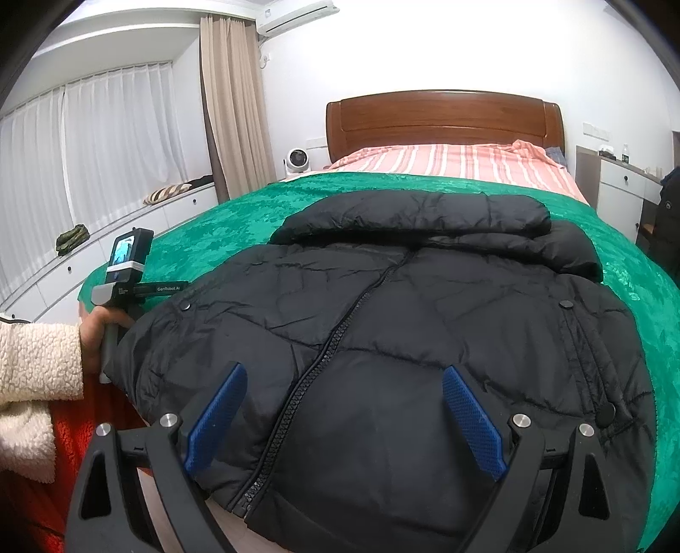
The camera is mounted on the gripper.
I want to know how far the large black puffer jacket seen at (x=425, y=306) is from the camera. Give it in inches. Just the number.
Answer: 7.5
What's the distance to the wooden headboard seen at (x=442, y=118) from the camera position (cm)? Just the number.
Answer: 149.8
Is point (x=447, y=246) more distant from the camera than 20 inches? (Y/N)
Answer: N.
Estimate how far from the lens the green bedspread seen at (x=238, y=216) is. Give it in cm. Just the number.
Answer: 75.8
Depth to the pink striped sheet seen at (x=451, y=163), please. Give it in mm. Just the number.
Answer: 1315
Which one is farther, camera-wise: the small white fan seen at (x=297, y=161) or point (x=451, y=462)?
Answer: small white fan seen at (x=297, y=161)
